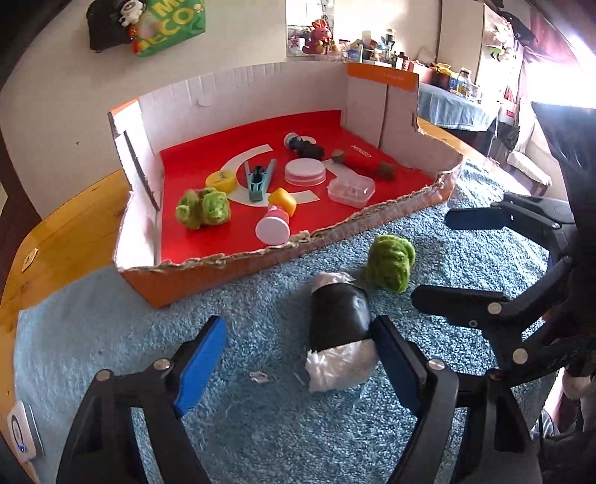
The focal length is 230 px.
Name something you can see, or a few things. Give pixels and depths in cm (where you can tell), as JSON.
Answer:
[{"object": "red floor", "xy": [239, 237], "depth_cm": 16.0}, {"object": "teal clip", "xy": [259, 179], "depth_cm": 19.5}, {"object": "clear box", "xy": [350, 190]}, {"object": "green fluffy ball", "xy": [389, 261], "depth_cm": 12.2}]

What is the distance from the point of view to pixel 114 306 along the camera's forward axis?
127 millimetres

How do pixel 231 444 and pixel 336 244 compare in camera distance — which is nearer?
pixel 231 444

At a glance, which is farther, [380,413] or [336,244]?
[336,244]

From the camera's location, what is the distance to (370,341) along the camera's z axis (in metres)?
0.099

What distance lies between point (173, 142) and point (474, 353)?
349 mm

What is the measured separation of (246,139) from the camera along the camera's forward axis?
25.7 centimetres

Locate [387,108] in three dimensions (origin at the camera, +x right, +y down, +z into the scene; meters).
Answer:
(0.105, -0.177, 0.213)

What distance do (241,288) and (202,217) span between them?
0.061 meters

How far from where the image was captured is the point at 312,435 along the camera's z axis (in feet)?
0.285

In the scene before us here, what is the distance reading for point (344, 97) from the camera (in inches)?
10.29

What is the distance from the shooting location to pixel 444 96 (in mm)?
672

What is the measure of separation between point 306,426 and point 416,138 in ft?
0.874

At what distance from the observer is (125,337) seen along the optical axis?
11.4 centimetres

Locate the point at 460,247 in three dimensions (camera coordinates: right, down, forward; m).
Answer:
(0.135, -0.009, 0.155)

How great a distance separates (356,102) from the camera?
0.829 ft

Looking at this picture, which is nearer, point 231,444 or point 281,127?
point 231,444
